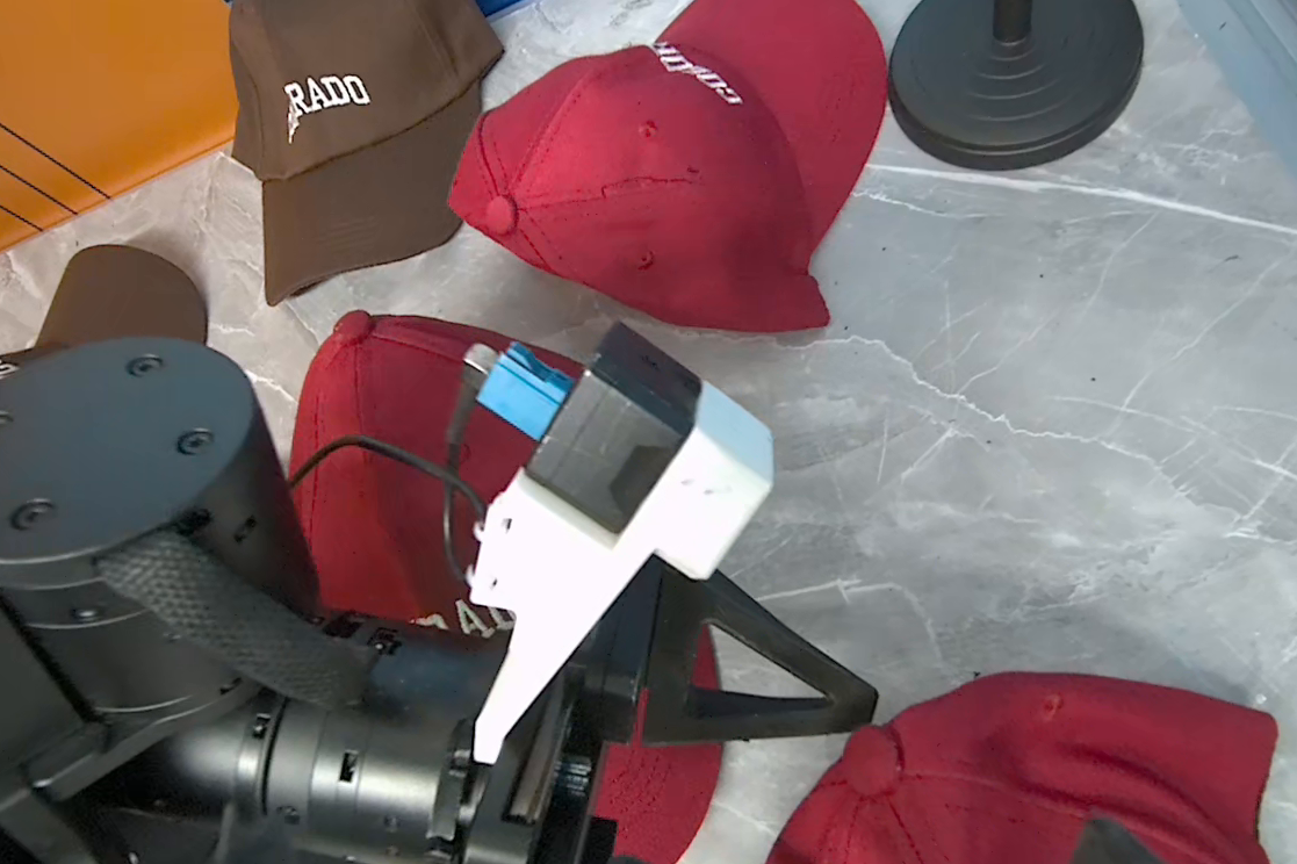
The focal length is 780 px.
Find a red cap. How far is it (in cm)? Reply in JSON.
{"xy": [668, 170], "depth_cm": 32.2}
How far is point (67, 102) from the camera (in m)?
0.564
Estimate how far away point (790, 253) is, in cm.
36.5
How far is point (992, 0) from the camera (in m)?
0.386
